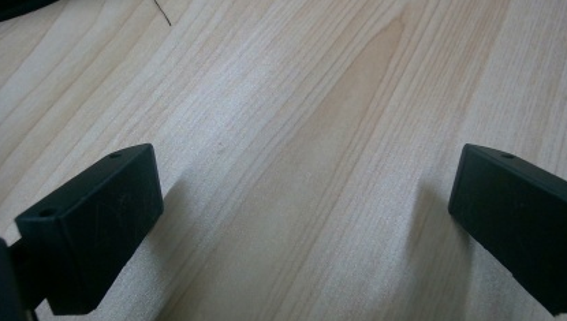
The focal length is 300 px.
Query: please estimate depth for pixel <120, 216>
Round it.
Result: Pixel <120, 216> sits about 7 cm away.
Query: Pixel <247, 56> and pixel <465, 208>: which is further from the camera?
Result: Pixel <247, 56>, I'd say.
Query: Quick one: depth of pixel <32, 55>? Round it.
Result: Approximately 12 cm.
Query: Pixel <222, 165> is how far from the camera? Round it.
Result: Depth: 10 cm.
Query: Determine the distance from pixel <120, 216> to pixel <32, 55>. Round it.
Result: roughly 10 cm
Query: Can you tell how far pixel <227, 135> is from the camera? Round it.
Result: Estimated at 10 cm.
